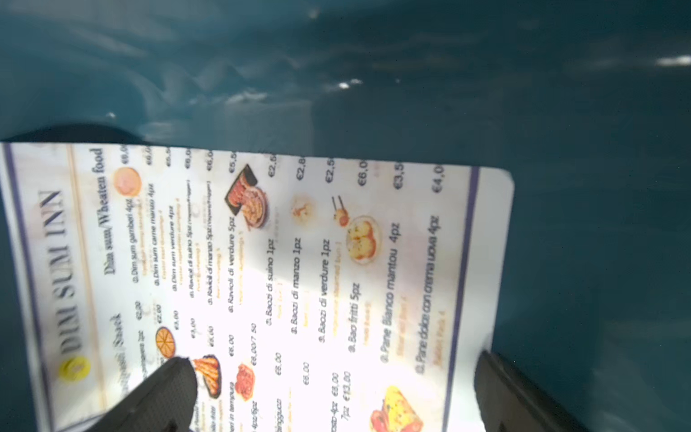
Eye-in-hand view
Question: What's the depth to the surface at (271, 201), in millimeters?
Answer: roughly 111 millimeters

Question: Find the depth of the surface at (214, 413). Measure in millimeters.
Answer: roughly 143 millimeters

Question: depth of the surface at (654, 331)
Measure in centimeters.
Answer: roughly 7.7 centimeters

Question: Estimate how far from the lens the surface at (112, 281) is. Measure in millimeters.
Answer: roughly 144 millimeters

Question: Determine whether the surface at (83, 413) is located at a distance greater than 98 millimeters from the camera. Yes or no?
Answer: yes

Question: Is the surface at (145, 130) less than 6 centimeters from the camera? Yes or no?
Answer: no

